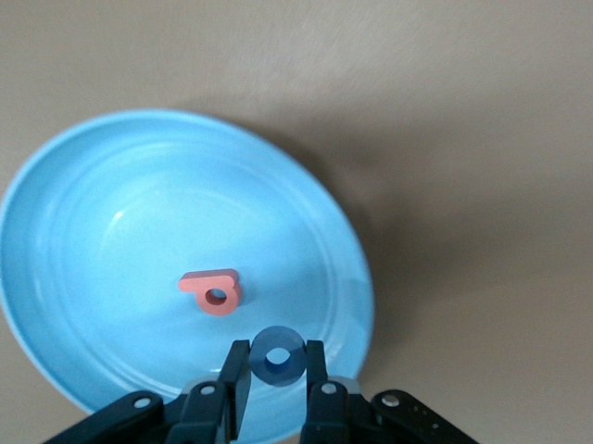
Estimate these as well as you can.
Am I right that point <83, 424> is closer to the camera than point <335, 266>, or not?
Yes
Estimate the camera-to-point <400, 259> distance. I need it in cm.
About 19.8 cm.
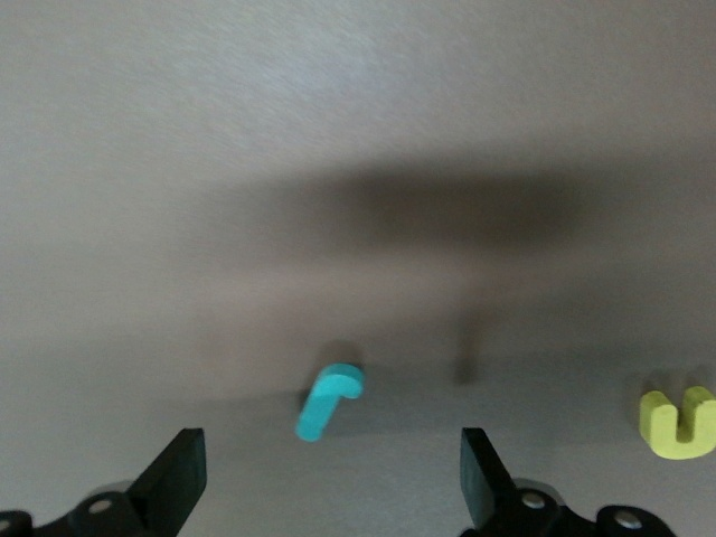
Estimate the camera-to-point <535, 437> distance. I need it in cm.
About 16.4 cm.
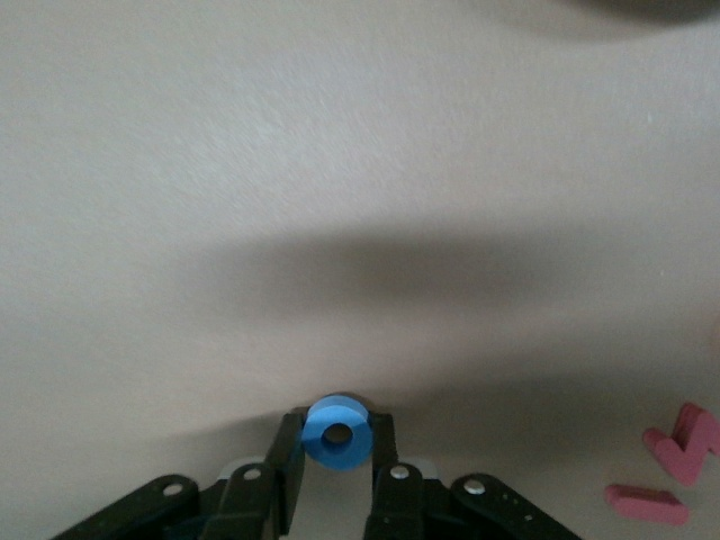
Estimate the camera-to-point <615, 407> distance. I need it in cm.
About 16.9 cm.
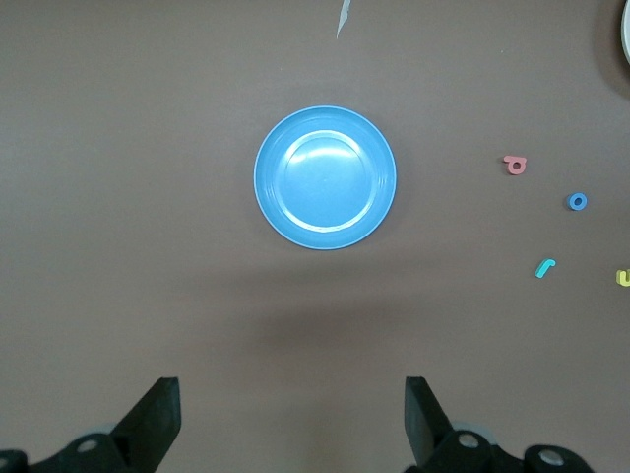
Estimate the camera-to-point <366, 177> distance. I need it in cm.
About 54.6 cm.
